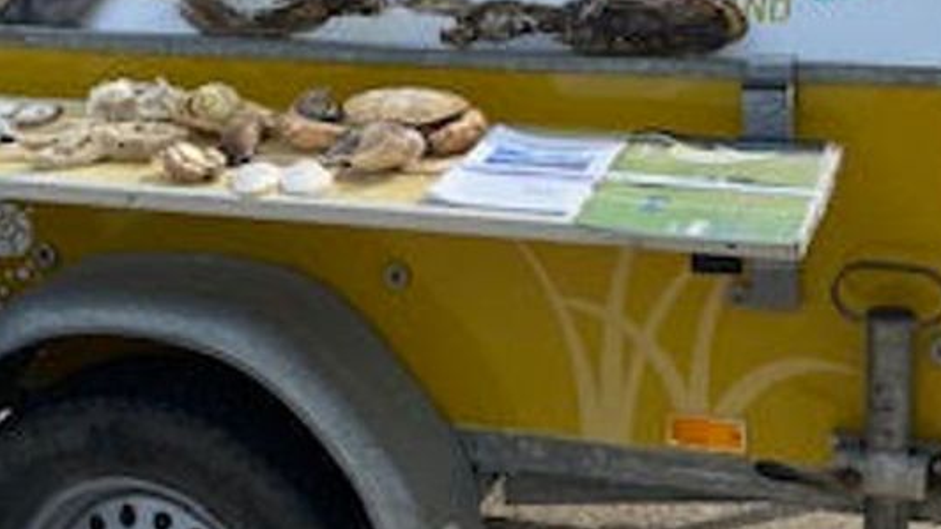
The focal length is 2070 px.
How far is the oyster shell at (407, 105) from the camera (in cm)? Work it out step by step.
Edges: (344, 101), (469, 111)
Real size ≈ 18.8 cm
Apparent size = √((469 - 344)² + (111 - 101)²) = 125 px
Depth = focal length × real size / apparent size = 2070 × 18.8 / 125 = 311.3 cm
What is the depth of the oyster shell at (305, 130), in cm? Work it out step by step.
Edges: (274, 126), (338, 141)
Real size ≈ 9.9 cm
Apparent size = √((338 - 274)² + (141 - 126)²) = 66 px
Depth = focal length × real size / apparent size = 2070 × 9.9 / 66 = 310.5 cm
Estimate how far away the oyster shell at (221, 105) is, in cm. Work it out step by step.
Edges: (177, 108), (256, 108)
Real size ≈ 12.1 cm
Apparent size = 256 - 177 = 79 px
Depth = focal length × real size / apparent size = 2070 × 12.1 / 79 = 317.1 cm
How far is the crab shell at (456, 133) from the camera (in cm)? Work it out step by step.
Edges: (426, 154), (486, 119)
Real size ≈ 10.2 cm
Apparent size = √((486 - 426)² + (154 - 119)²) = 69 px
Depth = focal length × real size / apparent size = 2070 × 10.2 / 69 = 306.0 cm
